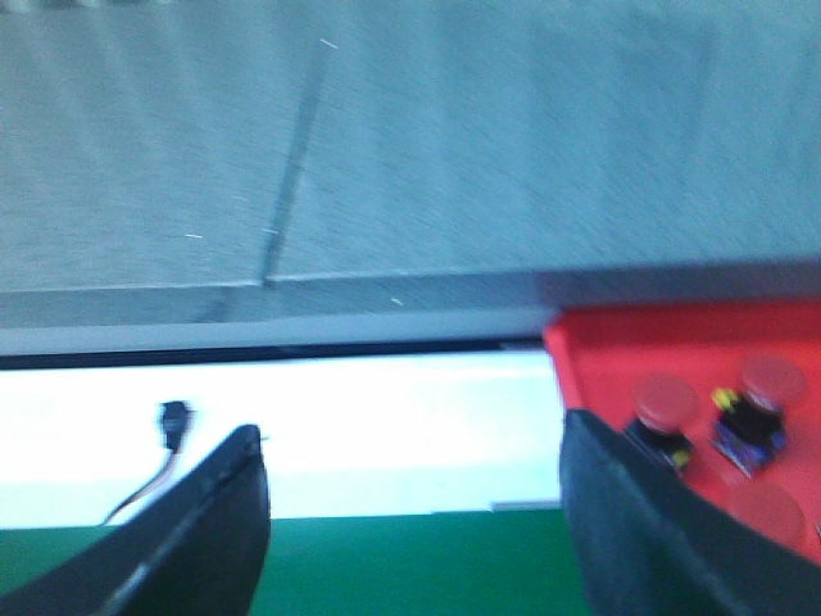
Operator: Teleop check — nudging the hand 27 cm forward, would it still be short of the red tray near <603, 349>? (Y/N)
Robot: Y
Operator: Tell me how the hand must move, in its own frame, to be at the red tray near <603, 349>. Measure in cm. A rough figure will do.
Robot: 15 cm right, then 15 cm down, then 36 cm forward
